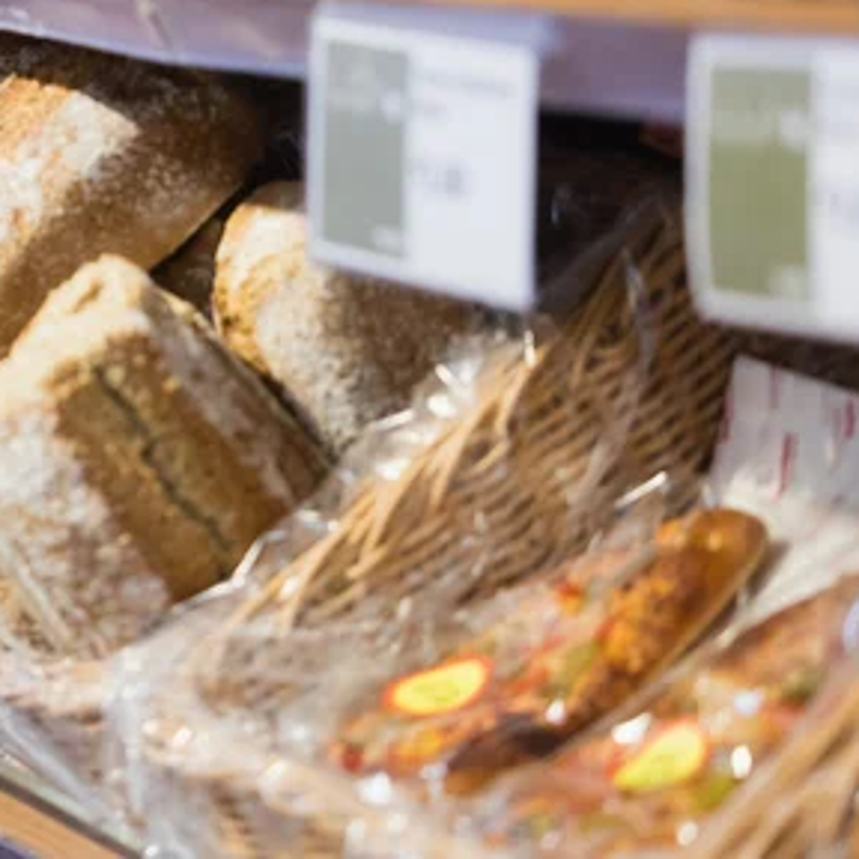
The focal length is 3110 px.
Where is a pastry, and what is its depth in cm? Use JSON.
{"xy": [556, 657], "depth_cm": 110.9}
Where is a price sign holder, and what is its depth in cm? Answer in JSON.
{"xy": [836, 189], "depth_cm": 93.4}
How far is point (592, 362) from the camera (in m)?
1.160
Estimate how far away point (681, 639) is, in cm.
110.3
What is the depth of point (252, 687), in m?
1.120
